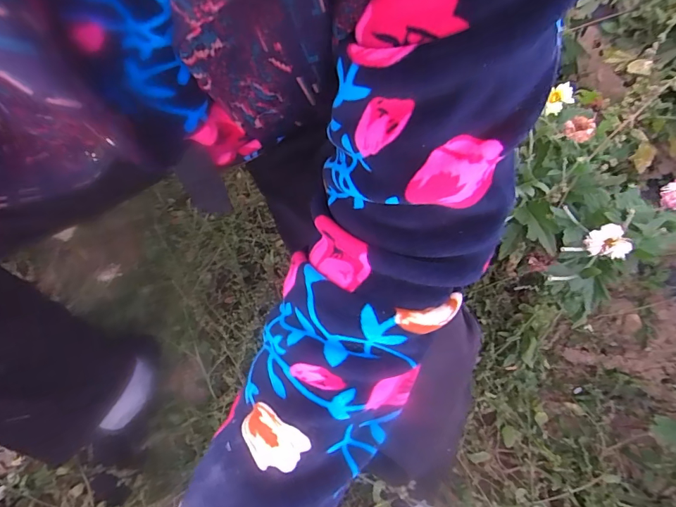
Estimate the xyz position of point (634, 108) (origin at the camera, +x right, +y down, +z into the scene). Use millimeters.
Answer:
(296, -146, 452)

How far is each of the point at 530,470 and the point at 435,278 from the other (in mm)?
486

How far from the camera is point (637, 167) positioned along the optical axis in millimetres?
427

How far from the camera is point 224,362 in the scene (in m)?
0.604

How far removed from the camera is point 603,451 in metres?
0.542

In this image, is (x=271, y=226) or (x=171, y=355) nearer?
(x=171, y=355)

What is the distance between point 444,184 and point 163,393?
1.782ft

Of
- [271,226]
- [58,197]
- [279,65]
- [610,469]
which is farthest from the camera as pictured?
[271,226]

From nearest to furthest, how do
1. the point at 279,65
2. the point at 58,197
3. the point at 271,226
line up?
the point at 279,65, the point at 58,197, the point at 271,226

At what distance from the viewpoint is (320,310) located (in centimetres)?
20.4

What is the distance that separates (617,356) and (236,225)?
58.6 cm

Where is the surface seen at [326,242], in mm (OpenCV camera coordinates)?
(-7, -6, 225)

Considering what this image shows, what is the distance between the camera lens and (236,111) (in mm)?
203

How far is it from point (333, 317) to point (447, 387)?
0.112m

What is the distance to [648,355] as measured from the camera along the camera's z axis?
2.094ft

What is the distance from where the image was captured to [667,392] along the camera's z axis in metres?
0.598

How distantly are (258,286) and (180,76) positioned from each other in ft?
1.643

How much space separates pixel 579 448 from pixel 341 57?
590 millimetres

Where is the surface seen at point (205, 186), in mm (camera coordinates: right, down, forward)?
(-111, -56, 348)

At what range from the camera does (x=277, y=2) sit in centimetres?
14.7

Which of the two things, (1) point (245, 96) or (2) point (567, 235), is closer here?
(1) point (245, 96)

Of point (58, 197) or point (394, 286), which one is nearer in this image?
point (394, 286)

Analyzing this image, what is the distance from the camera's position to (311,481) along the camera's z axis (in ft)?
0.681
